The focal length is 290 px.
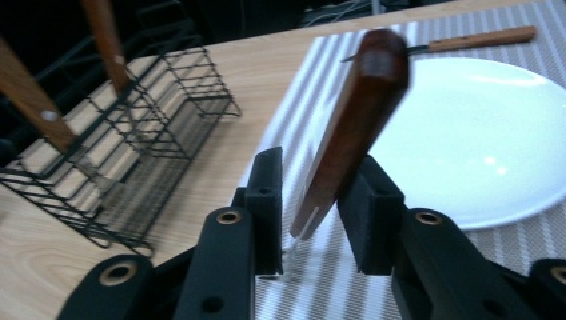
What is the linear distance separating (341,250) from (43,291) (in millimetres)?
292

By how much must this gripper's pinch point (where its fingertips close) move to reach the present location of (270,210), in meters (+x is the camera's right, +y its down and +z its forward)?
(-0.012, 0.006, -0.038)

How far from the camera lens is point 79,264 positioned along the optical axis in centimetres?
29.1

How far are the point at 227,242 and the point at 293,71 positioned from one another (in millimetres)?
390

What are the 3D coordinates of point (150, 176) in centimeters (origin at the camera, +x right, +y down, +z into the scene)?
(-16.1, 2.1, 35.2)

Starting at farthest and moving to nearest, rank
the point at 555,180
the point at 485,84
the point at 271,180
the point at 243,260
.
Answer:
the point at 485,84, the point at 555,180, the point at 271,180, the point at 243,260

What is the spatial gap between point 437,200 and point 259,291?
14.5 centimetres

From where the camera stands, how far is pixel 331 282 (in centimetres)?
20.1

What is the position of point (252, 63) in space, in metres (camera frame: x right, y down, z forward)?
(-0.049, -0.161, 0.485)

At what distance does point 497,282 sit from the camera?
5.1 centimetres

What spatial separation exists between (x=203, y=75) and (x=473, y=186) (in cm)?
44.9

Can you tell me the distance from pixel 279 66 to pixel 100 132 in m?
0.325

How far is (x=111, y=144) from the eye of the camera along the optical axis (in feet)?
1.464

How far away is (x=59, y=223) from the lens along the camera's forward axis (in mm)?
350

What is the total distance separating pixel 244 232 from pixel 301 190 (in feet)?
0.668

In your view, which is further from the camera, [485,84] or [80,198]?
[80,198]

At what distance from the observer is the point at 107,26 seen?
7.64 inches

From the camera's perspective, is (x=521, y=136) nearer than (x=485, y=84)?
Yes

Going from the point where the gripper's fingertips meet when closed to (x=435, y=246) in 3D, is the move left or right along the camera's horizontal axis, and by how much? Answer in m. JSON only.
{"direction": "right", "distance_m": 0.023}

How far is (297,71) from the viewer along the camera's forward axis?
1.370ft

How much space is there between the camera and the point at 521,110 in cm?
23.8

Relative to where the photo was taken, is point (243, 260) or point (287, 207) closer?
point (243, 260)

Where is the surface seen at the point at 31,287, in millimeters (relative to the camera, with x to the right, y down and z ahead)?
(-253, 129, 291)

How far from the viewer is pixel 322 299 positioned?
0.195 meters

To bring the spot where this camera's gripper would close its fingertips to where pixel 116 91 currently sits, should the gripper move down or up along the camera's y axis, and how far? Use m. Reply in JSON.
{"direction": "up", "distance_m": 0.060}

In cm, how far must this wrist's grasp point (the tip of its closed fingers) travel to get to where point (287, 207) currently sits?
14.8

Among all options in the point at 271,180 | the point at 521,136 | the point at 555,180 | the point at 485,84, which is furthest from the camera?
the point at 485,84
